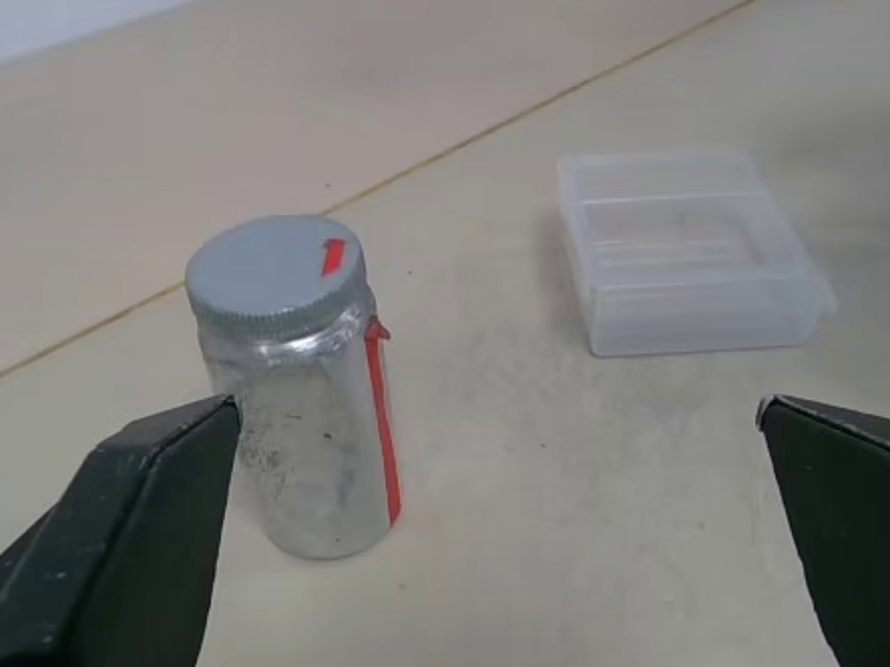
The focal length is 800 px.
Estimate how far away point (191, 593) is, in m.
0.081
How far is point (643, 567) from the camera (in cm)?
25.7
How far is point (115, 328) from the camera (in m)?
0.366
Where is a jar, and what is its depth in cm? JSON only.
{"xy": [302, 398], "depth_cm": 21.8}
